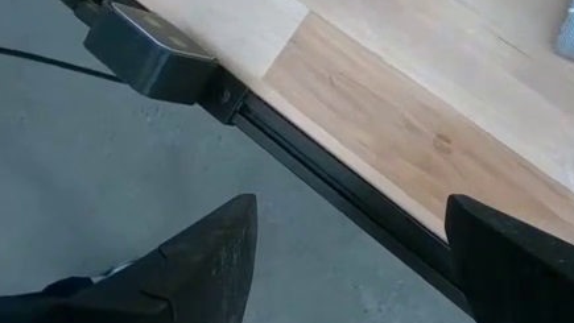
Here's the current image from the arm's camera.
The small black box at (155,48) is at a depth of 19.2 cm.
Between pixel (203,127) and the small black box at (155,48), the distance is 93.6 cm.
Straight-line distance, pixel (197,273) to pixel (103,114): 125.7 cm.
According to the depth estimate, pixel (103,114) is 121.5 cm from the camera.
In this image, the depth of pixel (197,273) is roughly 6.9 cm.
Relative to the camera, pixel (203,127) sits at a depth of 111.4 cm.
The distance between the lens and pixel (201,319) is 7.1 cm.
